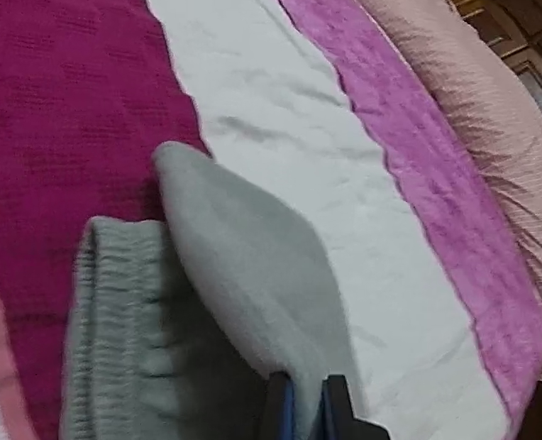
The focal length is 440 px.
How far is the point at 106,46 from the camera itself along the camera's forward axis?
322 millimetres

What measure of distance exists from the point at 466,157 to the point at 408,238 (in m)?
0.476

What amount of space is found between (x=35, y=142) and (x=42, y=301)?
0.102m

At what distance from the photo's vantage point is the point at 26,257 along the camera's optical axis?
7.56 inches

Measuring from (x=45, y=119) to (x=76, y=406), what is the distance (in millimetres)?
179

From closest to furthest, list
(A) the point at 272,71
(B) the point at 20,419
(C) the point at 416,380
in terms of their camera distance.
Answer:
(B) the point at 20,419 < (C) the point at 416,380 < (A) the point at 272,71

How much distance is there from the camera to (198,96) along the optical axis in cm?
36.5

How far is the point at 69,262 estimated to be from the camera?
0.208 m

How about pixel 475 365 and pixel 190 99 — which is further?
pixel 475 365

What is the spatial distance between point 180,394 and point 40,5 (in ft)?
1.054

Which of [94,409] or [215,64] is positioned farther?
[215,64]

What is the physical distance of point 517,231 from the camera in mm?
802

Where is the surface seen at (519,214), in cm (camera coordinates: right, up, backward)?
(51.4, 2.4, -80.4)

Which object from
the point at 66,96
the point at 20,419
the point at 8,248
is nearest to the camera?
the point at 20,419

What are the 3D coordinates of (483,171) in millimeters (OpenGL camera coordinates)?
(451, 114, -853)

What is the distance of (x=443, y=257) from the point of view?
0.522m

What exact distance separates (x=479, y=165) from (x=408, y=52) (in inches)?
12.48

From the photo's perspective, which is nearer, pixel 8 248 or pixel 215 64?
pixel 8 248

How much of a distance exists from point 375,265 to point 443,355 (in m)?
0.117

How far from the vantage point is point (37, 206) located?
21.2 centimetres

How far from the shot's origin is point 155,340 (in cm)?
17.4

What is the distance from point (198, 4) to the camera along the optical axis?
0.461 metres

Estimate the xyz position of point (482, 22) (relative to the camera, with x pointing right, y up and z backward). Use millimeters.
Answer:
(718, 718, -1288)
